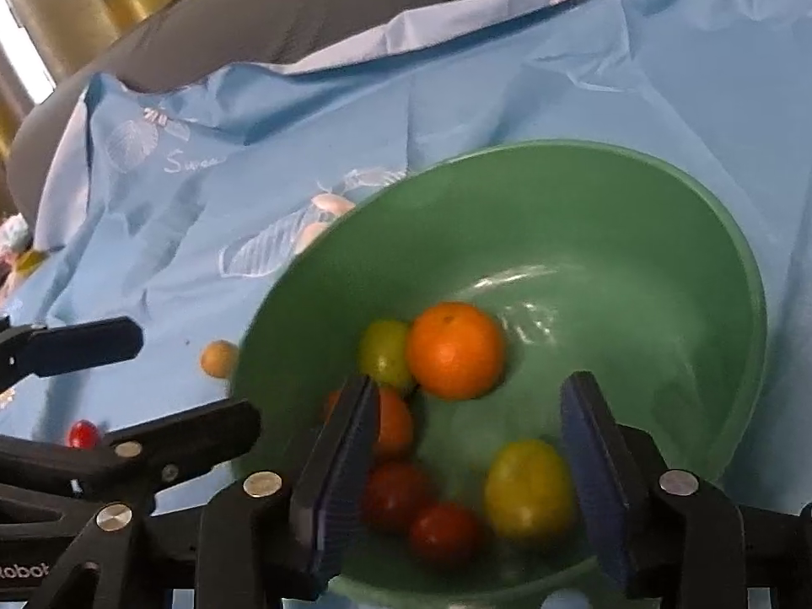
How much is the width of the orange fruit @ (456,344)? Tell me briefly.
About 45 mm, judging by the image.

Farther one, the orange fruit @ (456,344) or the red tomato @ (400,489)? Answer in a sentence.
The farther one is the orange fruit.

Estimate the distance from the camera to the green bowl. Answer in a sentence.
That's 248 mm.

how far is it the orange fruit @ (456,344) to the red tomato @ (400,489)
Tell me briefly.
Close to 67 mm.

